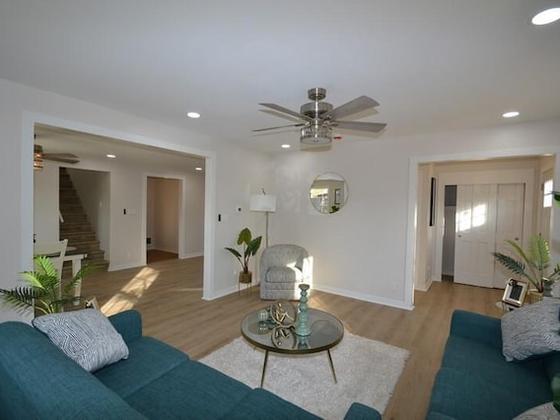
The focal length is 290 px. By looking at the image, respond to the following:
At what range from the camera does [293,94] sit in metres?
2.64

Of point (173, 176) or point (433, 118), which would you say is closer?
point (433, 118)

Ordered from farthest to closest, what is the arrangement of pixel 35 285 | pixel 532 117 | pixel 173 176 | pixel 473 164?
pixel 173 176, pixel 473 164, pixel 532 117, pixel 35 285

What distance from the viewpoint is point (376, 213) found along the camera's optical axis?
454 centimetres

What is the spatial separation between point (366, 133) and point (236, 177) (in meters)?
2.20

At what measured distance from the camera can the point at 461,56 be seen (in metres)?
1.94

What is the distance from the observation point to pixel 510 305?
3.52 metres

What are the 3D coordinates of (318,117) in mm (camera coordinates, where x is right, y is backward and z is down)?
(315, -2348, -746)

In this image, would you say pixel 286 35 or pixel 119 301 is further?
pixel 119 301

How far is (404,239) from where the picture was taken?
4263 millimetres

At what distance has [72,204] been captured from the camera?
734 cm

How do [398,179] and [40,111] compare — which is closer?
[40,111]

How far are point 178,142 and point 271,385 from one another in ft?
10.3

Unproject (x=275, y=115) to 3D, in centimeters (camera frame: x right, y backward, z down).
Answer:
(-5, -326, -106)

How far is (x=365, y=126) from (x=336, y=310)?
2736mm

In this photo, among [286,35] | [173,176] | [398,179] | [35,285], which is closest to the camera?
[286,35]

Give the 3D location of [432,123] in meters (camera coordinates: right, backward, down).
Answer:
(1.86, -3.53, -1.05)

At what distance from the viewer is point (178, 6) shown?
4.95ft

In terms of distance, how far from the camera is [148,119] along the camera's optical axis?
141 inches

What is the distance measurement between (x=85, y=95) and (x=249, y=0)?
2.20 metres

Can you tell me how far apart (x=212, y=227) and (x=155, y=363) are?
280cm

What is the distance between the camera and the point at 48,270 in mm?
2194

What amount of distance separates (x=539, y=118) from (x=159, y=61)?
3955 mm
